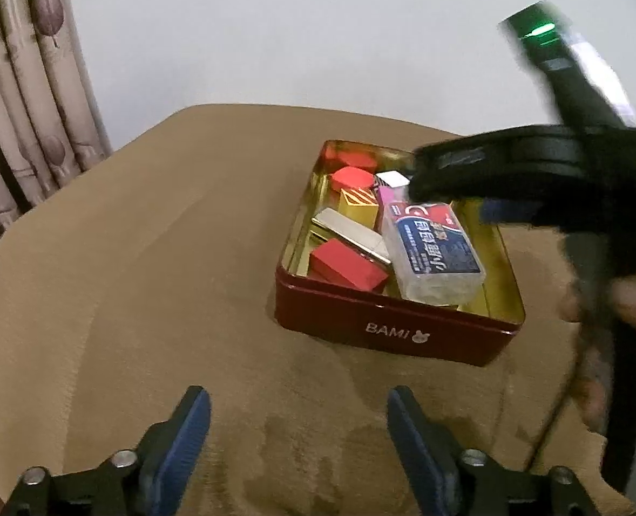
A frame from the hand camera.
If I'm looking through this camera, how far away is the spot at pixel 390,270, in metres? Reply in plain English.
Estimated at 0.266 m.
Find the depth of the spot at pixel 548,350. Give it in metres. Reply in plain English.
It's roughly 0.232 m from the lens.
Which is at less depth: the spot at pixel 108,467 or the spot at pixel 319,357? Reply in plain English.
Pretty sure it's the spot at pixel 108,467.
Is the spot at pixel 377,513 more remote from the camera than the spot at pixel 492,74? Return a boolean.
false
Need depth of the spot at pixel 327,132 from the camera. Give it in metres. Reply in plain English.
The camera is 0.498 m from the spot at pixel 327,132.
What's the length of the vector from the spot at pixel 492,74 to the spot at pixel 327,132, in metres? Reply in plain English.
That's roughly 0.322 m.
